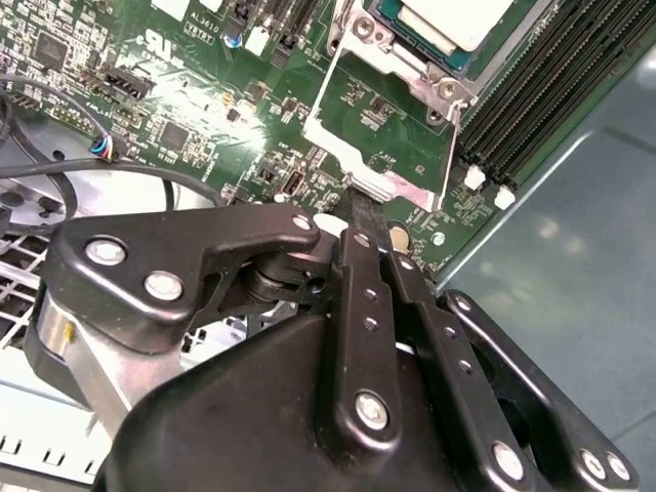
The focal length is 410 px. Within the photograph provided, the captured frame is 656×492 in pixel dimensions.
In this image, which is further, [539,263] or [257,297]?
[539,263]

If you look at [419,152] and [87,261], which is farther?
[419,152]

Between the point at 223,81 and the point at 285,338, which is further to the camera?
the point at 223,81

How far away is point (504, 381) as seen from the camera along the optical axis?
105 mm

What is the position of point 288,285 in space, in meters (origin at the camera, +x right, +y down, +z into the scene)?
(-0.010, 0.012, 0.113)

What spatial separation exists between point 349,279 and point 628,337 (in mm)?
108

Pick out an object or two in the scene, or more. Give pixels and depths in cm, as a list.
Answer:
- cpu [453,17]: 16.3 cm
- green motherboard [196,122]: 19.0 cm

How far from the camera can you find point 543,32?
174mm

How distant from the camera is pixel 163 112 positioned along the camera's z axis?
18.7cm

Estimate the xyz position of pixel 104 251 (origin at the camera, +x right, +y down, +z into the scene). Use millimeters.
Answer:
(-38, 1, 70)

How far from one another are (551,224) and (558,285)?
33 mm

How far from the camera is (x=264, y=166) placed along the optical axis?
0.665 ft

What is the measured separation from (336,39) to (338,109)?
3.0cm

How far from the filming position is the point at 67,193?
191mm

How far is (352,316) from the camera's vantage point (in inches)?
3.24

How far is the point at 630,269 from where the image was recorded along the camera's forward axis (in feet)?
0.479

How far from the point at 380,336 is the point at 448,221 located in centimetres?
15.7

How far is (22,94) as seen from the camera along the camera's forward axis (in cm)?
18.0
